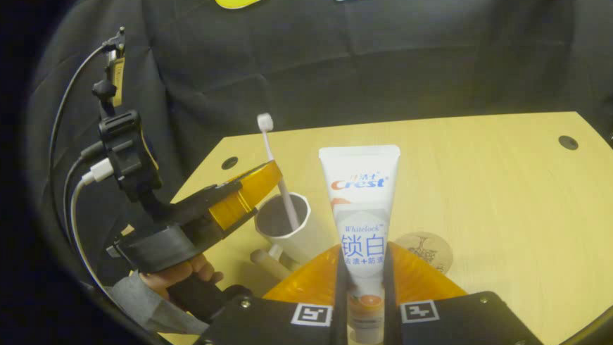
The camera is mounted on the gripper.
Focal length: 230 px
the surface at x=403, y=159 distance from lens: 40.8 cm
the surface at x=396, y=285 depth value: 9.1 cm
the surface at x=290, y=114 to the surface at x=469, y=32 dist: 57.4 cm
